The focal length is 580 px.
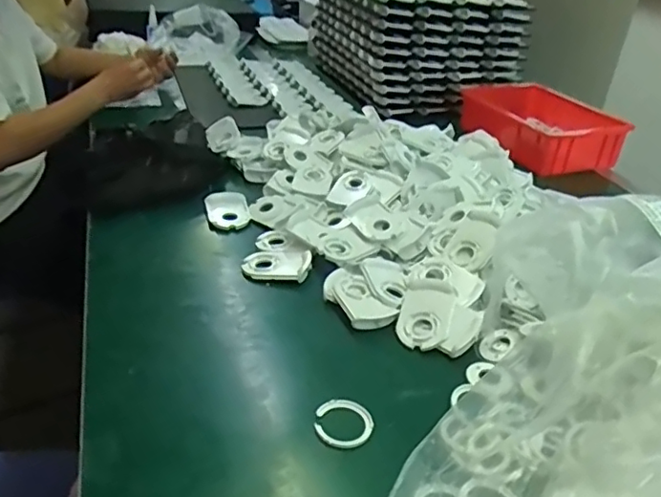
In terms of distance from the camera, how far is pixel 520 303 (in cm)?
67.1

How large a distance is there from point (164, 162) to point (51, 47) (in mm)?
732

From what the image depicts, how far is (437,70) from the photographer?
1.332 meters

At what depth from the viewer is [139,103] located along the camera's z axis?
1.261m

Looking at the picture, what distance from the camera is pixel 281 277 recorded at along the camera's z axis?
71.6cm

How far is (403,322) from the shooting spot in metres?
0.644

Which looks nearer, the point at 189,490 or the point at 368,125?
the point at 189,490

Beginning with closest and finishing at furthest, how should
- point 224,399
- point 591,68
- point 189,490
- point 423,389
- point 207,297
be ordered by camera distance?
point 189,490, point 224,399, point 423,389, point 207,297, point 591,68

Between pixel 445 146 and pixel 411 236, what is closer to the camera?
pixel 411 236

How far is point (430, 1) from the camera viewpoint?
1.229 metres

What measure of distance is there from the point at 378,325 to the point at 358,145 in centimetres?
43.5

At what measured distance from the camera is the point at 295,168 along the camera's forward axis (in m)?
0.935

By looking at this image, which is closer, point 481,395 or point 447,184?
point 481,395

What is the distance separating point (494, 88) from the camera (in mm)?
1379

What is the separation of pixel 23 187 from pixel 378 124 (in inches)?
28.68

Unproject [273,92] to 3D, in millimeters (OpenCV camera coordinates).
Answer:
(-139, -381, 1425)

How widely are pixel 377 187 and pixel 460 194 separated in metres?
0.129

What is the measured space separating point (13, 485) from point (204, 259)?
2.559 ft

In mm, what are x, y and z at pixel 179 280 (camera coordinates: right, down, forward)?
(-180, 38, 693)

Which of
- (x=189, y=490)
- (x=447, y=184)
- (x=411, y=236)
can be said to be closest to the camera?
(x=189, y=490)

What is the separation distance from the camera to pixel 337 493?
0.462 metres

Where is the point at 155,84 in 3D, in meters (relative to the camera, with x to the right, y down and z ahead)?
(-0.395, -0.369, 1.314)

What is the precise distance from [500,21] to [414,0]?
0.781ft
